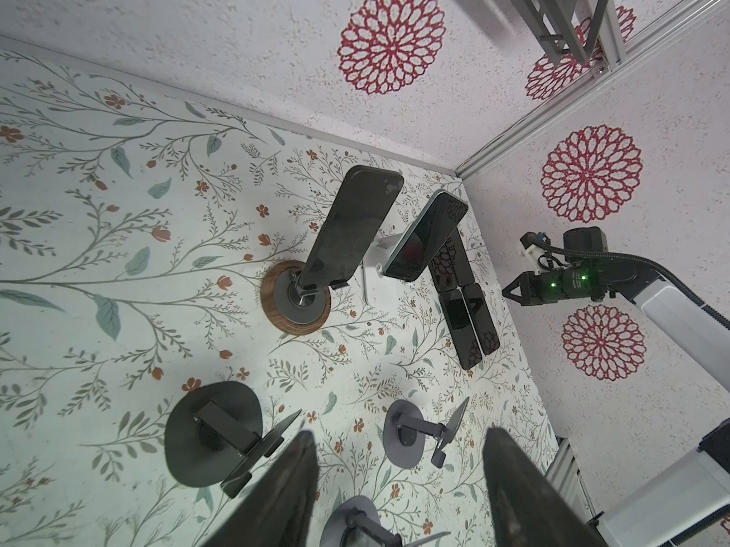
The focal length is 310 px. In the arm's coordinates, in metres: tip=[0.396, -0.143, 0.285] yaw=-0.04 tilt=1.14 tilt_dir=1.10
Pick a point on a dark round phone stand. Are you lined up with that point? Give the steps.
Dark round phone stand: pixel (213, 443)
Where the gripper would land if it went straight down: (190, 453)
Gap right in the picture ≈ 0.016 m
Gap up in the picture ≈ 0.009 m
Picture right, in the arm's axes = (cos(yaw), sin(yaw)) = (cos(-0.04), sin(-0.04)) = (0.999, -0.040)
Picture up, in the arm's axes = (-sin(yaw), cos(yaw)) = (0.040, 0.999)
Move = gap right × picture right + gap up × picture up = 0.016 × (0.999, -0.040) + 0.009 × (0.040, 0.999) = (0.016, 0.008) m
Goal = tip + move = (0.396, -0.143) + (0.016, 0.008) = (0.412, -0.135) m
Length of the move = √(0.016² + 0.008²) = 0.018 m
Lined up (within 0.02 m)? 0.018 < 0.02, so yes
